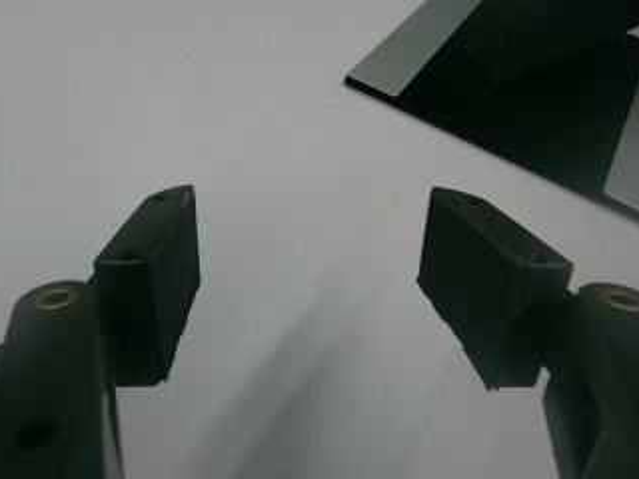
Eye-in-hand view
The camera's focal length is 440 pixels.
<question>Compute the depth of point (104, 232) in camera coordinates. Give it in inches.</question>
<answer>6.2 inches from the camera.</answer>
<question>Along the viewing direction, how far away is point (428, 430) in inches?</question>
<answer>Roughly 5.3 inches from the viewpoint.</answer>
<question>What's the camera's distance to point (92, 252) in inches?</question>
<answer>I'd estimate 6.0 inches.</answer>
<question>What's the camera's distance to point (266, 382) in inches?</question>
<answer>I'd estimate 5.4 inches.</answer>
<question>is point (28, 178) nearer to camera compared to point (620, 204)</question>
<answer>Yes</answer>
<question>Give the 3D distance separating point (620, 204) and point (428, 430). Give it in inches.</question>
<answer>Around 5.5 inches, point to point.</answer>
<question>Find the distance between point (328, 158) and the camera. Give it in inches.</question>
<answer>Approximately 7.8 inches.</answer>
